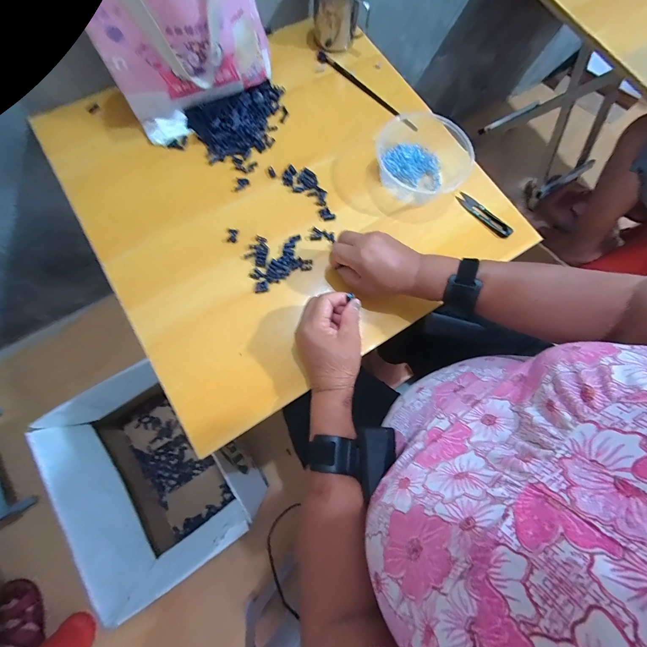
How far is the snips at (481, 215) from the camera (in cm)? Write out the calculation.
Endpoints: (457, 195), (509, 236)
Real span ≈ 10.7 cm
Span in the image = √((509 - 457)² + (236 - 195)²) = 66 px
Focal length ≈ 290 px
Depth = focal length × real span / span in the image = 290 × 10.7 / 66 = 47.0 cm
